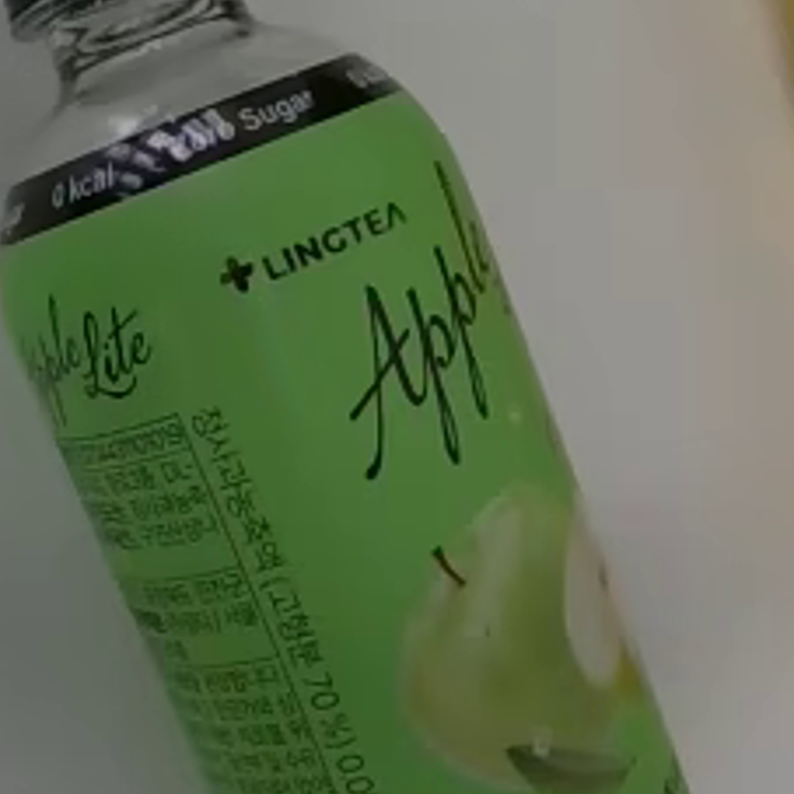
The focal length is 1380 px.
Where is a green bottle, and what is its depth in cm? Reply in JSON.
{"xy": [299, 393], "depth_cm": 15.5}
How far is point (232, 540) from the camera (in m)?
0.160
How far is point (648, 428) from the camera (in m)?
0.252
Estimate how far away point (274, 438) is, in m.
0.156
